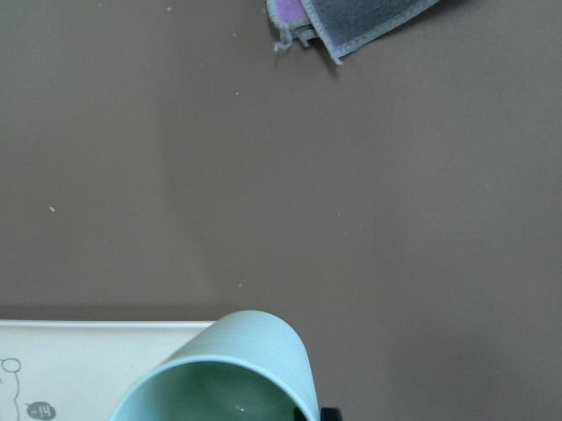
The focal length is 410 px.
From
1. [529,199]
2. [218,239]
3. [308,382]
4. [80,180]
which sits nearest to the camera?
[308,382]

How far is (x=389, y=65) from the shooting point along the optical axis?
0.248m

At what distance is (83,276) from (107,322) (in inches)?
1.56

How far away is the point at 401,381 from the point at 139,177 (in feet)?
0.742

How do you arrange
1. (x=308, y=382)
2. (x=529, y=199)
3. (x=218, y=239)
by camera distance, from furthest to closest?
(x=218, y=239), (x=529, y=199), (x=308, y=382)

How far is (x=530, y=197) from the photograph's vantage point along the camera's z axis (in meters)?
0.236

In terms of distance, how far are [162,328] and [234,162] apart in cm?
13.3

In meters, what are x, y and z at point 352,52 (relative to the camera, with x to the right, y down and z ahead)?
(0.044, -0.098, 0.252)

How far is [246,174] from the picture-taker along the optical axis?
0.274 m

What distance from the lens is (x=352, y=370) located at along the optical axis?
26.8cm

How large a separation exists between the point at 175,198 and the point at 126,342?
0.382 feet

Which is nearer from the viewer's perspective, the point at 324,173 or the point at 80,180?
the point at 324,173

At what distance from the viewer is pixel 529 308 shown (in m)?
0.240

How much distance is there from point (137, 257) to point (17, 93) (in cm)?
15.9

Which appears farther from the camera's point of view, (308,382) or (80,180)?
(80,180)

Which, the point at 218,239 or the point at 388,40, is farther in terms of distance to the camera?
the point at 218,239

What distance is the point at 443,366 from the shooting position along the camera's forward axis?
254mm

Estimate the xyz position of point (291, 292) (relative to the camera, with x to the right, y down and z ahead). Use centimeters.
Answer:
(0.7, 5.6, 27.3)

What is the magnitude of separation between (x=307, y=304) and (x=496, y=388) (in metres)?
0.125

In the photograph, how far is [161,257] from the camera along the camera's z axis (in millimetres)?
294

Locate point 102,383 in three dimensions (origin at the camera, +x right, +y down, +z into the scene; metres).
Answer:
(-0.138, 0.135, 0.312)

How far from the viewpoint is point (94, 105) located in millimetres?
297

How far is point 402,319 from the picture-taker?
258 millimetres
